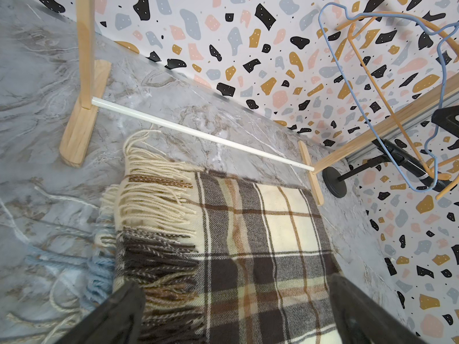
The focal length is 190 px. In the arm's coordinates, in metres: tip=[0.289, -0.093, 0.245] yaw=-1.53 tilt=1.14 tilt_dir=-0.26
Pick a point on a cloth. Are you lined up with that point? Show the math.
Cloth: pixel (224, 250)
Where the gripper would land if lowered vertically: (152, 303)
Offset right in the picture ≈ 0.093 m
Offset up in the picture ≈ 0.069 m
Picture right, in the arm's axes = (cos(yaw), sin(yaw)) = (cos(-1.53), sin(-1.53)) = (0.041, -0.999)
Picture up, in the arm's axes = (-sin(yaw), cos(yaw)) = (0.999, 0.041)
Move = offset right · picture right + offset up · picture up = 0.093 · (0.041, -0.999) + 0.069 · (0.999, 0.041) = (0.073, -0.090) m
Target = tip + move = (0.289, -0.093) + (0.073, -0.090) = (0.362, -0.183) m
Length of the move = √(0.073² + (-0.090)²) = 0.116 m
Lined up (within 0.02 m)? 0.116 ≥ 0.02, so no
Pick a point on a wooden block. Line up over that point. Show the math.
Wooden block: pixel (77, 136)
Where the gripper would land if lowered vertically: (152, 303)
Offset right in the picture ≈ -0.145 m
Offset up in the picture ≈ 0.196 m
Picture right, in the arm's axes = (cos(yaw), sin(yaw)) = (cos(-1.53), sin(-1.53)) = (0.041, -0.999)
Picture up, in the arm's axes = (-sin(yaw), cos(yaw)) = (0.999, 0.041)
Move = offset right · picture right + offset up · picture up = -0.145 · (0.041, -0.999) + 0.196 · (0.999, 0.041) = (0.190, 0.153) m
Target = tip + move = (0.289, -0.093) + (0.190, 0.153) = (0.479, 0.060) m
Length of the move = √(0.190² + 0.153²) = 0.244 m
Already lined up (within 0.02 m)? 0.244 ≥ 0.02, so no
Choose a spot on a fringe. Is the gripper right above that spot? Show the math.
Fringe: pixel (147, 199)
Where the gripper would land if lowered vertically: (152, 303)
Offset right in the picture ≈ -0.032 m
Offset up in the picture ≈ 0.114 m
Picture right, in the arm's axes = (cos(yaw), sin(yaw)) = (cos(-1.53), sin(-1.53)) = (0.041, -0.999)
Picture up, in the arm's axes = (-sin(yaw), cos(yaw)) = (0.999, 0.041)
Move = offset right · picture right + offset up · picture up = -0.032 · (0.041, -0.999) + 0.114 · (0.999, 0.041) = (0.113, 0.037) m
Target = tip + move = (0.289, -0.093) + (0.113, 0.037) = (0.402, -0.056) m
Length of the move = √(0.113² + 0.037²) = 0.119 m
Lined up (within 0.02 m)? 0.119 ≥ 0.02, so no
